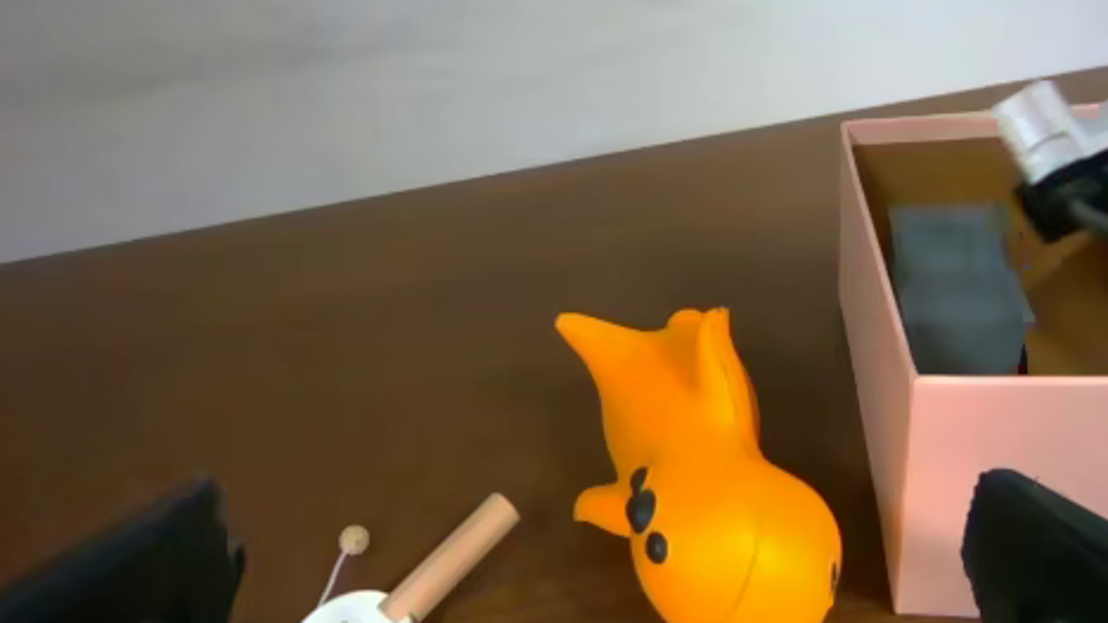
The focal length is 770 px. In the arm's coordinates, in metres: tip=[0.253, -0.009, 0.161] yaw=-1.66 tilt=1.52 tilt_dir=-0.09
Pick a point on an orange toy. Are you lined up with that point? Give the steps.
Orange toy: pixel (725, 522)
Going straight down, the gripper lands: below the picture
Error right in the picture ≈ 0.021 m
Error up in the picture ≈ 0.089 m
Picture right, in the arm's axes = (cos(yaw), sin(yaw)) = (cos(-1.66), sin(-1.66)) = (-0.089, -0.996)
Picture up, in the arm's axes = (-sin(yaw), cos(yaw)) = (0.996, -0.089)
Move = error right × picture right + error up × picture up = 0.021 × (-0.089, -0.996) + 0.089 × (0.996, -0.089) = (0.087, -0.029) m
Goal = tip + move = (0.253, -0.009) + (0.087, -0.029) = (0.340, -0.038) m
Distance to move = √(0.087² + (-0.029)²) = 0.092 m
Lined up (within 0.02 m)? 0.092 ≥ 0.02, so no
